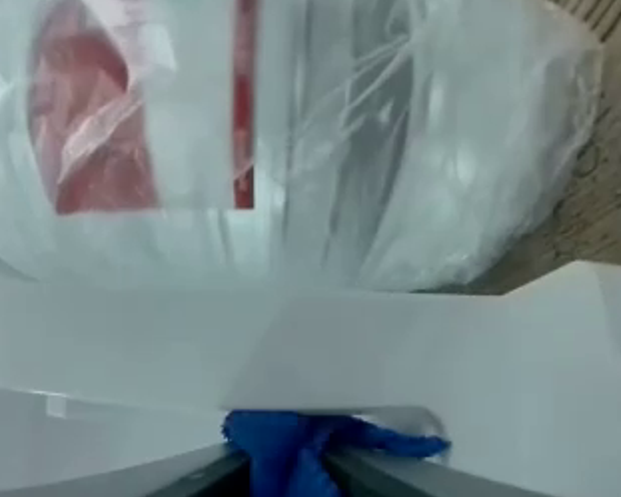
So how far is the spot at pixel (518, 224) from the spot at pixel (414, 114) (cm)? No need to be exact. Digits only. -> 9
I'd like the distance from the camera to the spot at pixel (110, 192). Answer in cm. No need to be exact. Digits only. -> 11
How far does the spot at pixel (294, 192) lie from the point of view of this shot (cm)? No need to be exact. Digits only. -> 13
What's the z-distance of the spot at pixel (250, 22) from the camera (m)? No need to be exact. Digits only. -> 0.10
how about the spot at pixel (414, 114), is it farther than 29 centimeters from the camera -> nope
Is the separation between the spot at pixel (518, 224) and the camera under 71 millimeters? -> nope
